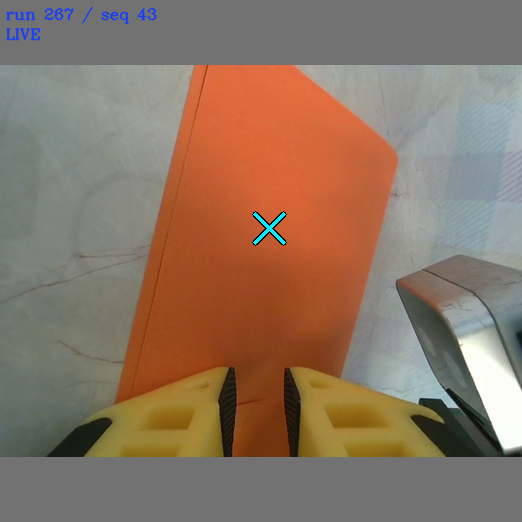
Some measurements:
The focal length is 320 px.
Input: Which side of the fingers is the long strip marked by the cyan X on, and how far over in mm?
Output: right 3
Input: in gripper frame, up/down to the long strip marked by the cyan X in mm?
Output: up 40
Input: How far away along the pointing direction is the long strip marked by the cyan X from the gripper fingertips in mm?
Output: 21
